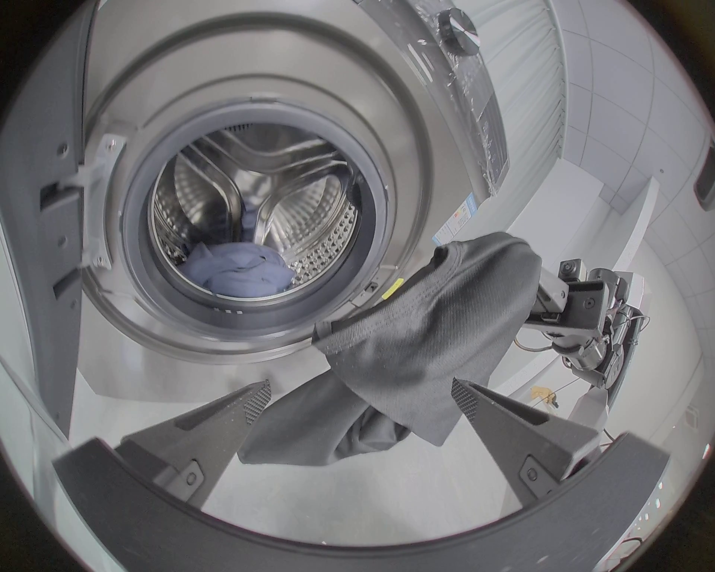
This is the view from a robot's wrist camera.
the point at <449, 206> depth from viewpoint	28.8 centimetres
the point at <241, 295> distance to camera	32.1 centimetres
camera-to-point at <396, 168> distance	21.0 centimetres
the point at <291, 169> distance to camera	39.3 centimetres
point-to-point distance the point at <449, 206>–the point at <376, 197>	14.8 centimetres
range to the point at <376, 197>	22.2 centimetres
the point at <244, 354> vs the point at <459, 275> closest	The point at <459, 275>
